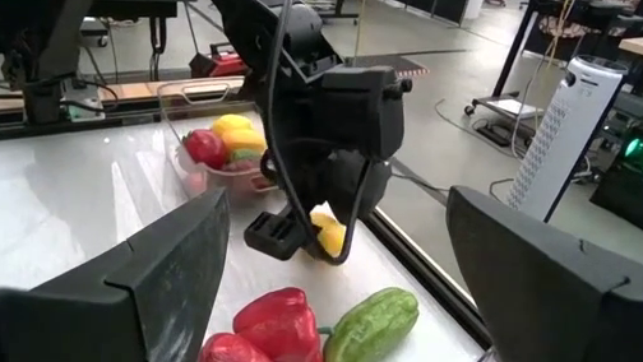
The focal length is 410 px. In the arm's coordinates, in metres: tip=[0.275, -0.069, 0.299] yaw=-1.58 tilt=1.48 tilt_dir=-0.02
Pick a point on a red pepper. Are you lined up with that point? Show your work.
Red pepper: pixel (276, 324)
Spot straight below the gripper: below the image
Error right in the image ≈ 0.000 m
Error up in the image ≈ 0.164 m
Image right, in the arm's axes = (cos(yaw), sin(yaw)) = (cos(-1.58), sin(-1.58)) = (-0.009, -1.000)
Image up, in the arm's axes = (-sin(yaw), cos(yaw)) = (1.000, -0.009)
Move = error right × image right + error up × image up = 0.000 × (-0.009, -1.000) + 0.164 × (1.000, -0.009) = (0.164, -0.001) m
New position = tip + move = (0.275, -0.069) + (0.164, -0.001) = (0.439, -0.070) m
Distance to move = √(0.164² + (-0.001)²) = 0.164 m
Lined up (within 0.02 m)? 0.164 ≥ 0.02, so no
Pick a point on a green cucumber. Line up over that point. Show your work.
Green cucumber: pixel (375, 325)
Spot straight below the gripper: below the image
Error right in the image ≈ 0.096 m
Error up in the image ≈ 0.183 m
Image right, in the arm's axes = (cos(yaw), sin(yaw)) = (cos(-1.58), sin(-1.58)) = (-0.009, -1.000)
Image up, in the arm's axes = (-sin(yaw), cos(yaw)) = (1.000, -0.009)
Move = error right × image right + error up × image up = 0.096 × (-0.009, -1.000) + 0.183 × (1.000, -0.009) = (0.182, -0.098) m
New position = tip + move = (0.275, -0.069) + (0.182, -0.098) = (0.457, -0.167) m
Distance to move = √(0.182² + (-0.098)²) = 0.207 m
Lined up already (within 0.02 m)? 0.207 ≥ 0.02, so no
